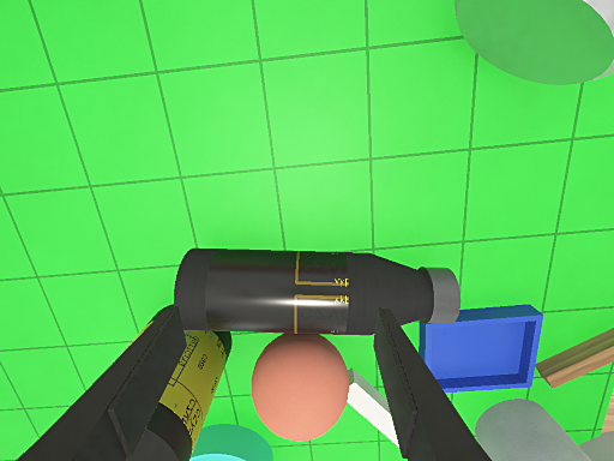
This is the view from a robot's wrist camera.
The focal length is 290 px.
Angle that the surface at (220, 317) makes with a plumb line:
80 deg
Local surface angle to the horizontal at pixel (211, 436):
88 deg
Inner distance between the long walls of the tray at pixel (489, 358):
48 millimetres
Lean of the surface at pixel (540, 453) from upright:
2 deg
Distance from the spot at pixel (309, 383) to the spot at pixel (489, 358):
129 millimetres
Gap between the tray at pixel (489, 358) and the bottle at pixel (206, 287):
12 millimetres
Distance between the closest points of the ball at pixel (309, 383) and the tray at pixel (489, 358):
52 millimetres
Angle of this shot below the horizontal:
72 deg
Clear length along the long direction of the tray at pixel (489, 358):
61 millimetres
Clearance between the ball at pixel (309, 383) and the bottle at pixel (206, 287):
6 millimetres
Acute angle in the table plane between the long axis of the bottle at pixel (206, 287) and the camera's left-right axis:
1 deg
